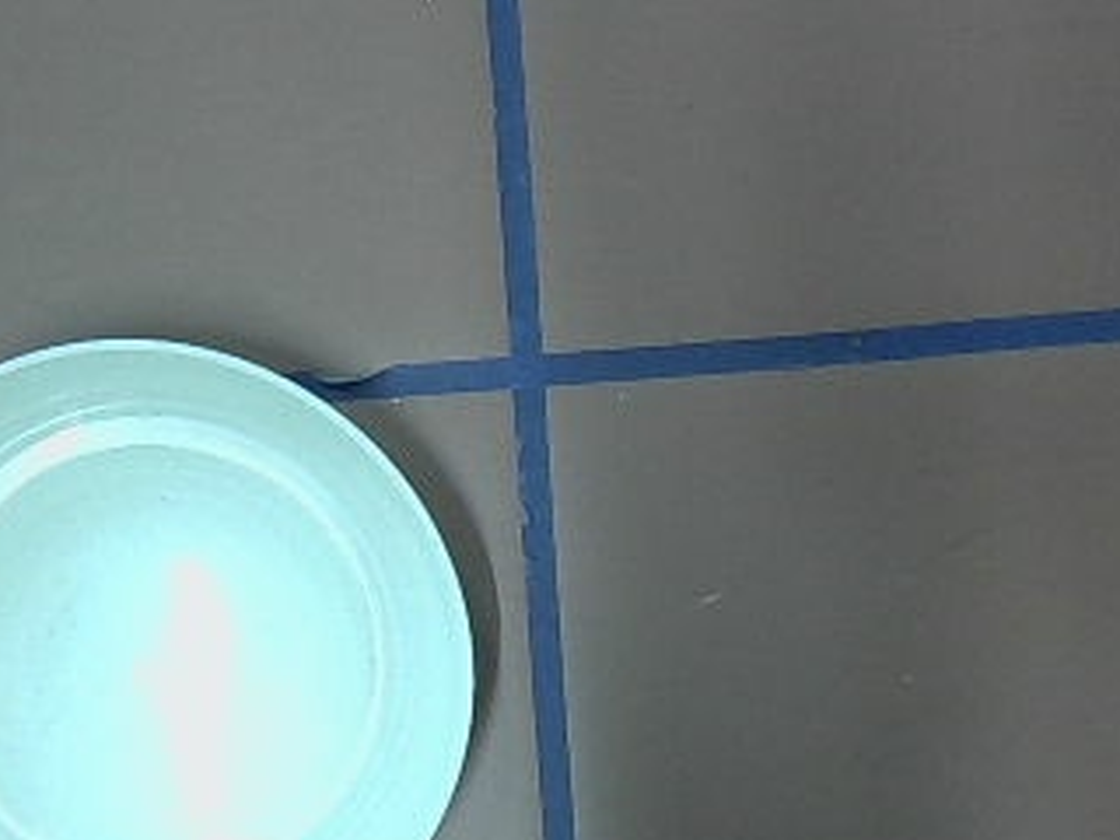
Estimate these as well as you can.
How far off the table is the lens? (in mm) Approximately 499 mm.
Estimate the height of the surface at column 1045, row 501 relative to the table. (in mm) Approximately 0 mm.
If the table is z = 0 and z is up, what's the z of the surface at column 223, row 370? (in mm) Approximately 22 mm.
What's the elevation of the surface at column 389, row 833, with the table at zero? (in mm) Approximately 16 mm.
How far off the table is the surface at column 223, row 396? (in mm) Approximately 17 mm.
